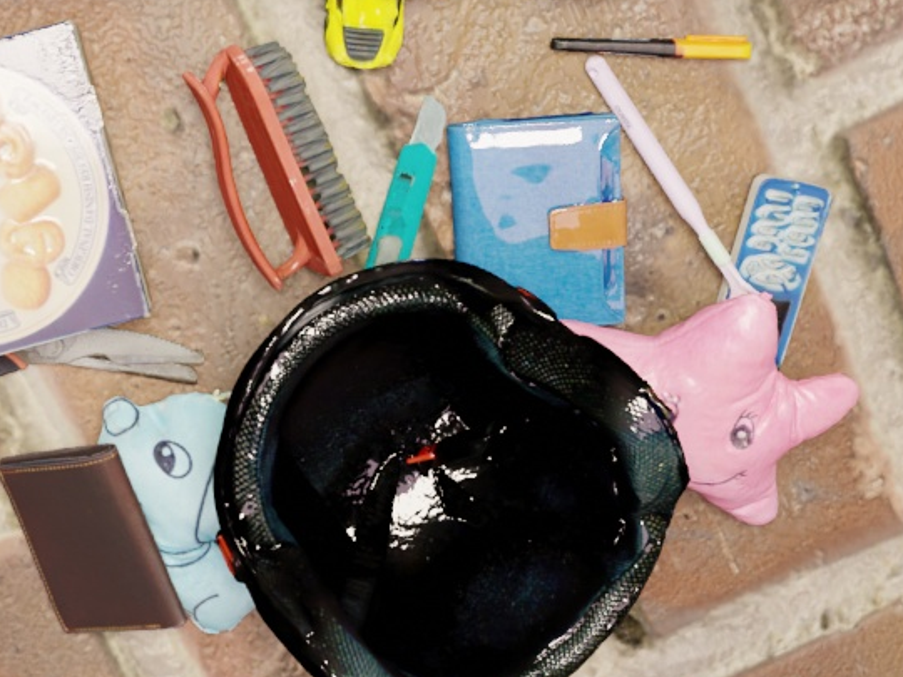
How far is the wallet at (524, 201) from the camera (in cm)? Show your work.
Opposite edges: (560, 115), (561, 318)
Physical size parallel to the image plane ≈ 12.5 cm
Apparent size = √((561 − 560)² + (318 − 115)²) = 203 px
Focal length ≈ 1530 px
Depth = focal length × physical size / apparent size = 1530 × 12.5 / 203 = 94.2 cm
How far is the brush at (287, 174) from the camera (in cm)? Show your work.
Opposite edges: (232, 44), (330, 276)
Physical size parallel to the image plane ≈ 14.9 cm
Apparent size = √((330 − 232)² + (276 − 44)²) = 252 px
Depth = focal length × physical size / apparent size = 1530 × 14.9 / 252 = 90.5 cm
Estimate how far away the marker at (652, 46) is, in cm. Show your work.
Opposite edges: (551, 47), (753, 47)
Physical size parallel to the image plane ≈ 12.3 cm
Apparent size = 753 − 551 = 202 px
Depth = focal length × physical size / apparent size = 1530 × 12.3 / 202 = 93.2 cm
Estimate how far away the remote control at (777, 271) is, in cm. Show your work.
Opposite edges: (827, 189), (777, 365)
Physical size parallel to the image plane ≈ 11.5 cm
Apparent size = √((827 − 777)² + (365 − 189)²) = 183 px
Depth = focal length × physical size / apparent size = 1530 × 11.5 / 183 = 96.1 cm
